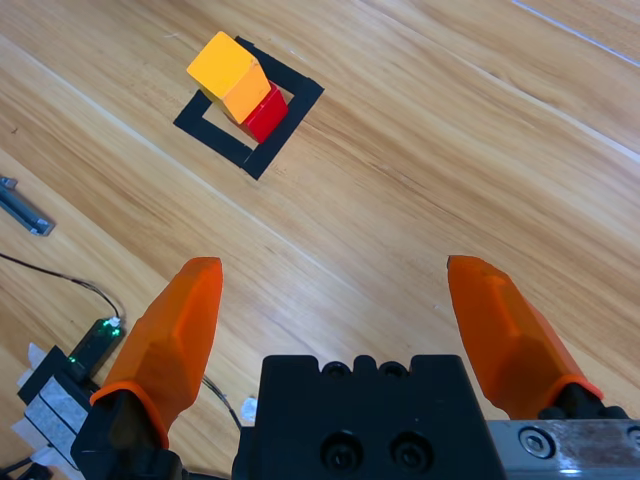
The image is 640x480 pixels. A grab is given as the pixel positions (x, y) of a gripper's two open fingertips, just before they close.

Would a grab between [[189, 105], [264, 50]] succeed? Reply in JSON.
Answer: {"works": true}

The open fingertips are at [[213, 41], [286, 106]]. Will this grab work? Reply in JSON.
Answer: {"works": true}

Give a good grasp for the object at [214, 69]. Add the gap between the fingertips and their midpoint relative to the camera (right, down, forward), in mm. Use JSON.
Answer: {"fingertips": [[209, 119], [253, 49]], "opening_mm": 65, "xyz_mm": [-69, -129, 306]}

